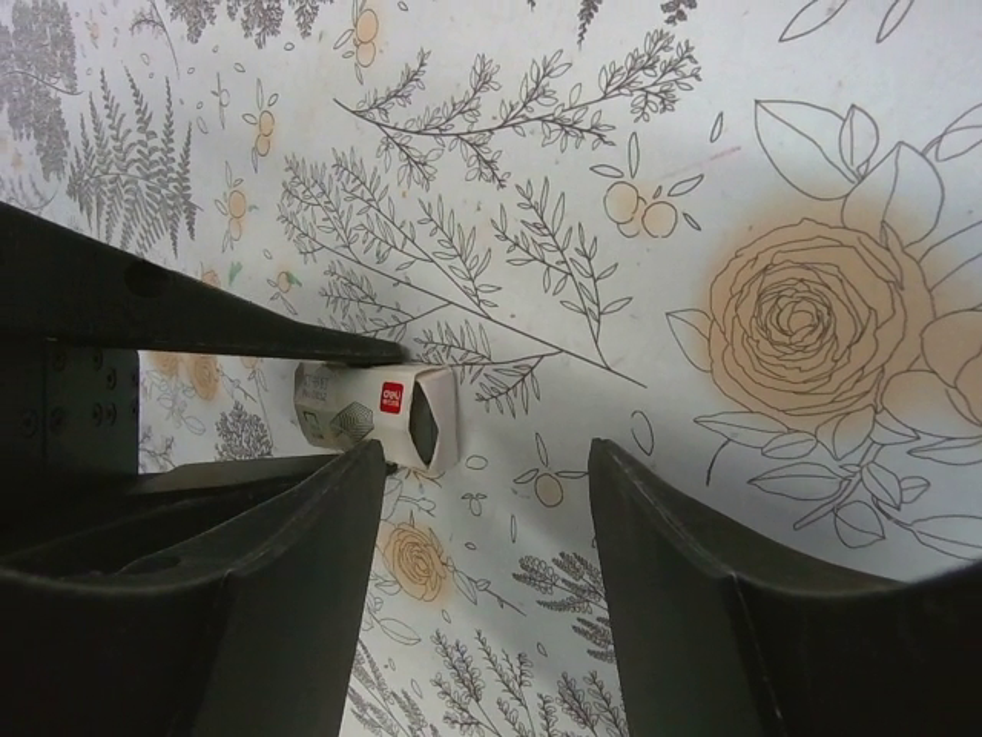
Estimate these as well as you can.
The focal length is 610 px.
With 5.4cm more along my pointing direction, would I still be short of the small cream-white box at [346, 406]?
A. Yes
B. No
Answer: B
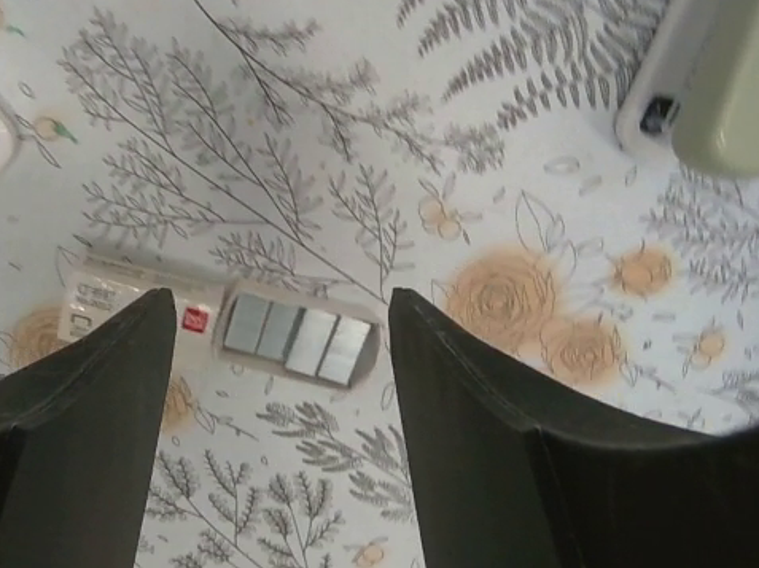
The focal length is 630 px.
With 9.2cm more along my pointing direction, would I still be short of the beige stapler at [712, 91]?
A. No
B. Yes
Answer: A
